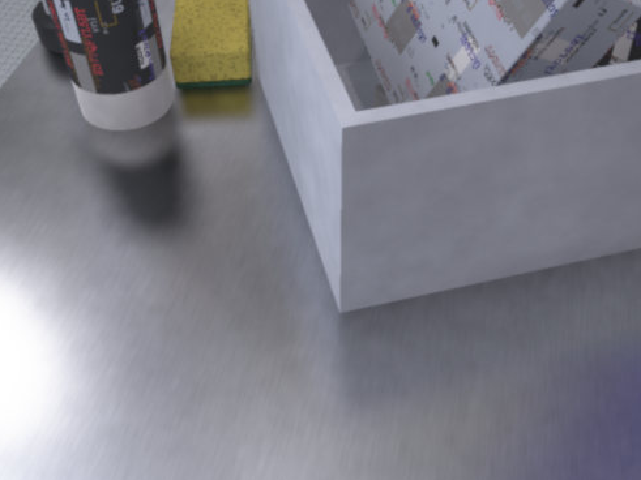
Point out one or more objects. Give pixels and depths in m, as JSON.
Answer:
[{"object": "sponge", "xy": [212, 38], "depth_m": 0.702}, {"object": "box", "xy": [488, 18], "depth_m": 0.486}]

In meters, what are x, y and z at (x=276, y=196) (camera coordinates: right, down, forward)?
(-0.037, -0.036, 0.614)

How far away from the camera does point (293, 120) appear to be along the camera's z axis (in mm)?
569

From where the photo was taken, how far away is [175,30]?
712mm

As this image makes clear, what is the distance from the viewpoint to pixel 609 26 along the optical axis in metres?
0.459

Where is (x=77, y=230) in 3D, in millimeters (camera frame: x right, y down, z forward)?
(-196, -8, 591)

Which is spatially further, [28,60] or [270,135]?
[28,60]

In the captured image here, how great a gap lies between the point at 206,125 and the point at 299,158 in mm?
141

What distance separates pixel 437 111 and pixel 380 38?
19.6 cm

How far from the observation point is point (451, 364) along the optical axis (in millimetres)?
502

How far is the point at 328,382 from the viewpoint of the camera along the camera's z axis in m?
0.493

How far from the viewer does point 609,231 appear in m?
0.543

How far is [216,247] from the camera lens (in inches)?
22.71

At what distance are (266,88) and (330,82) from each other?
0.846 ft

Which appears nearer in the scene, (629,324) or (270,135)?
(629,324)

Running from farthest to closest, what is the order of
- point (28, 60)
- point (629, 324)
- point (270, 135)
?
point (28, 60) → point (270, 135) → point (629, 324)

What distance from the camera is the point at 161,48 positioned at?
0.656m

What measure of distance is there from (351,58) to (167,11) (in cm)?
22.4
